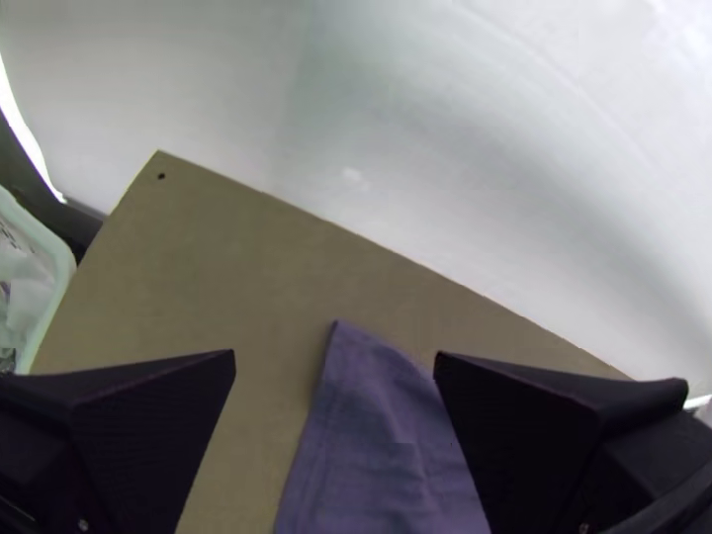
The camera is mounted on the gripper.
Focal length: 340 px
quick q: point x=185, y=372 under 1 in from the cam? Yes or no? No
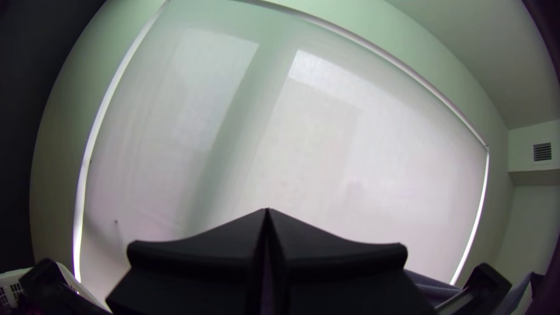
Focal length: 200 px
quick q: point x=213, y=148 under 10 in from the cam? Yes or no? No
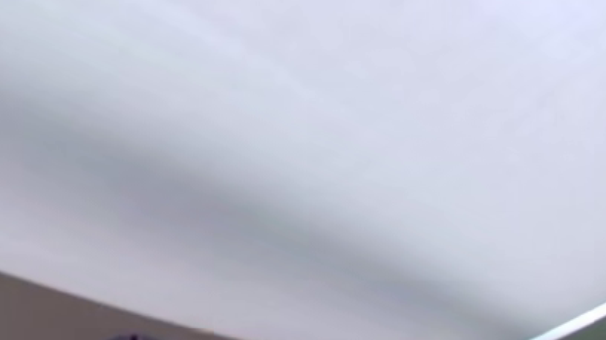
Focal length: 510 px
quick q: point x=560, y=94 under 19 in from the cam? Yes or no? Yes
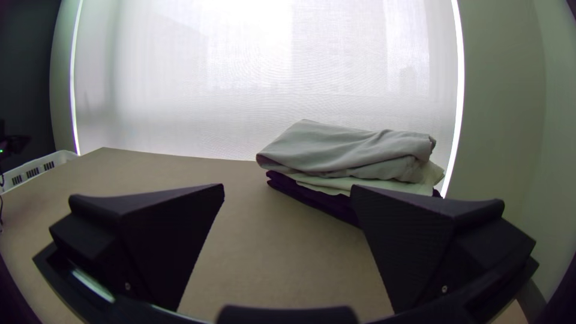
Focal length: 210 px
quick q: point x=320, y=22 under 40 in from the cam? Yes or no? Yes
